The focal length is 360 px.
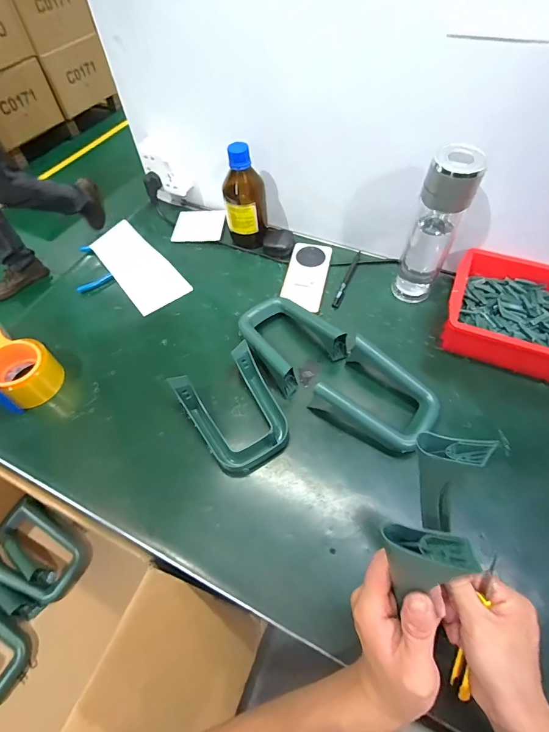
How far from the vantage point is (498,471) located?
476mm

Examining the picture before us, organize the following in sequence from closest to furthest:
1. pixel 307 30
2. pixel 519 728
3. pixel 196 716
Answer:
pixel 519 728 → pixel 196 716 → pixel 307 30

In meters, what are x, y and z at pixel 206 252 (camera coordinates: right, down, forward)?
(-0.139, -0.231, 0.736)

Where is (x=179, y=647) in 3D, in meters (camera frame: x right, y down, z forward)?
(-0.115, 0.340, 0.437)

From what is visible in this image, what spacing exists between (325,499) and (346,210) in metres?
0.518

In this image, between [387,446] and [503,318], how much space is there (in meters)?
0.312

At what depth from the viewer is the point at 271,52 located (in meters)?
0.542

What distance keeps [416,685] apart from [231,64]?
0.779 meters

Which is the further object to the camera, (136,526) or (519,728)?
(136,526)

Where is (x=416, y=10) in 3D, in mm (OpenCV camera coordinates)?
(172, -431, 438)

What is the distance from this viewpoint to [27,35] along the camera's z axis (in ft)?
6.432

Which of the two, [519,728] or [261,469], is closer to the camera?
[519,728]

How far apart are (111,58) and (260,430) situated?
68.7cm

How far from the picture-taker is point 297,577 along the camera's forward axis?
42.7 cm

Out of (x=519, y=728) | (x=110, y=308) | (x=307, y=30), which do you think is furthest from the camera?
(x=110, y=308)

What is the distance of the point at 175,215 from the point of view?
0.802 metres

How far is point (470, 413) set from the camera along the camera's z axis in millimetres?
532

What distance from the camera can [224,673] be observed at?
464mm

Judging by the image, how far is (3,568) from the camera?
0.634 m

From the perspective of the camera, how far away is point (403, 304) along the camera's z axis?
645 mm

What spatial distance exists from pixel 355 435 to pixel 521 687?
0.947 ft

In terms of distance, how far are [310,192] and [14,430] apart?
0.642 m

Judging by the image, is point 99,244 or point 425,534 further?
point 99,244
